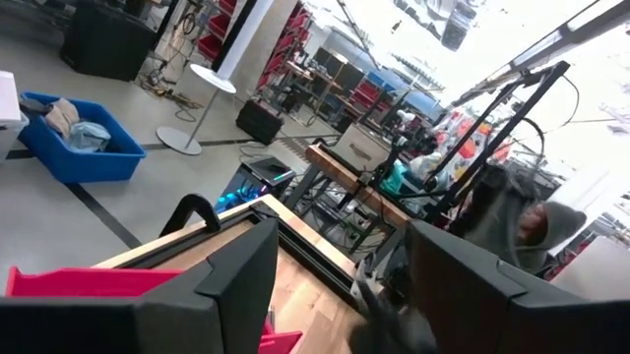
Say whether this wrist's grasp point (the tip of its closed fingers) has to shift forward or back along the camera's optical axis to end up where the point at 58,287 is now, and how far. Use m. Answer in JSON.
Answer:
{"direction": "forward", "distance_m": 0.174}

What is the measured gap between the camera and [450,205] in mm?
1721

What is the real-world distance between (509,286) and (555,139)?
4.89 m

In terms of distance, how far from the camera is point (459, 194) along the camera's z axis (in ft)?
5.56

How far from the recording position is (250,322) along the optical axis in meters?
0.08

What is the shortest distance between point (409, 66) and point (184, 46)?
10.065 ft

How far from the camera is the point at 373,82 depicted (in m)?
4.78

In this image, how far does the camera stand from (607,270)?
470 mm

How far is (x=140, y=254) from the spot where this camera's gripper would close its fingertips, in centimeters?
44.1

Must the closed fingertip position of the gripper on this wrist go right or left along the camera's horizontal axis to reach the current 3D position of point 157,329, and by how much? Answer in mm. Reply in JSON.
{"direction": "left", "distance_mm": 30}

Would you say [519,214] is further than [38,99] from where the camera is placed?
No

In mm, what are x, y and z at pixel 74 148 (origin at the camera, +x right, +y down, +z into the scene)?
(-1283, -162, 1667)

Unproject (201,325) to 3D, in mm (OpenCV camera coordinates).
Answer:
(-19, 24, 51)

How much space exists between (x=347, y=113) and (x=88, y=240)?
4.05m

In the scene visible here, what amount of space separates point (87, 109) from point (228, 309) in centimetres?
240.6

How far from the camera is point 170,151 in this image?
249.0 cm

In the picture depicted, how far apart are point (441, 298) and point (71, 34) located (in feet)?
11.37

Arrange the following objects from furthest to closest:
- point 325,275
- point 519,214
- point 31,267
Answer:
point 31,267
point 325,275
point 519,214

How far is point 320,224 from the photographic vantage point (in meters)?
2.76

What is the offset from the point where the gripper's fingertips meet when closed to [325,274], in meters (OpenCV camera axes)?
(0.008, 0.190, 0.589)

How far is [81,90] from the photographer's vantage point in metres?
2.44

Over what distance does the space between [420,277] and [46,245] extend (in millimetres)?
1670

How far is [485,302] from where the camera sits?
65mm

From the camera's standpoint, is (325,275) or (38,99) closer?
(325,275)

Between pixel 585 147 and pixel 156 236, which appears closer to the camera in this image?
pixel 156 236

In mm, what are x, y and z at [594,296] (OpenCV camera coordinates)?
(412, 174, 469)

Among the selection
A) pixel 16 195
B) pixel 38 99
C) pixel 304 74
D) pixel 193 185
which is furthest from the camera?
pixel 304 74
